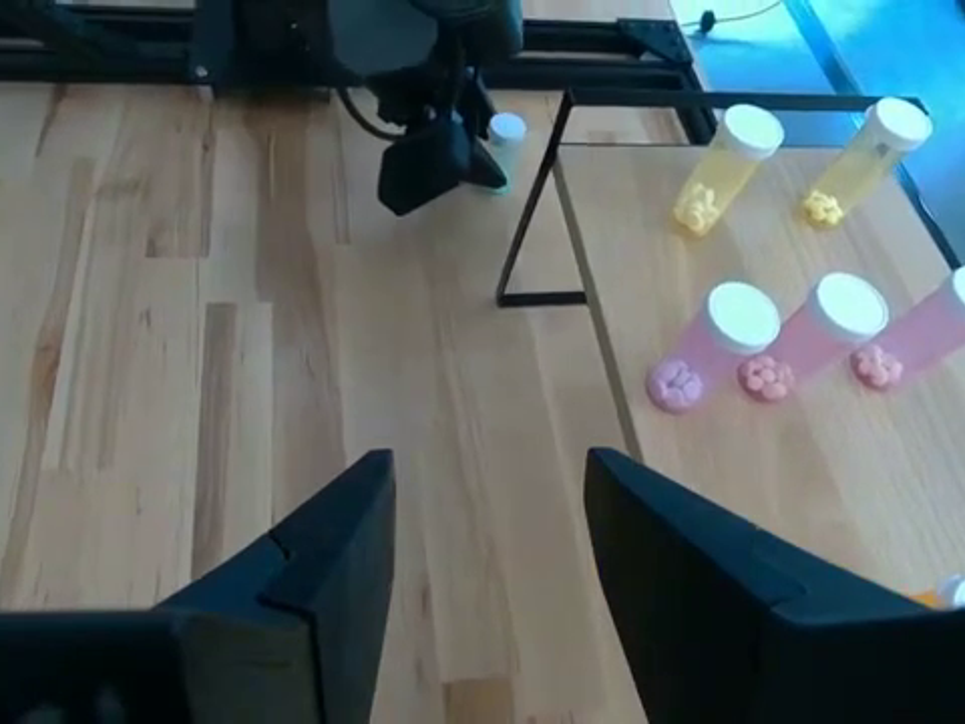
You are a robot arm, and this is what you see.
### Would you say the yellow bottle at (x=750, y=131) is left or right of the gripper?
right

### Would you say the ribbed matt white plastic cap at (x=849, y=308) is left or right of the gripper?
right

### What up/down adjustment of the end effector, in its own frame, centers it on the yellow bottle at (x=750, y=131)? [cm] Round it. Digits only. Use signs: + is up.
5

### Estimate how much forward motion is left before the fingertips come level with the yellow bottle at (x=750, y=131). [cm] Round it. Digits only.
20

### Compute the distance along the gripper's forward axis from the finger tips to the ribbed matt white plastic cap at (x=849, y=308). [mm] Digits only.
128

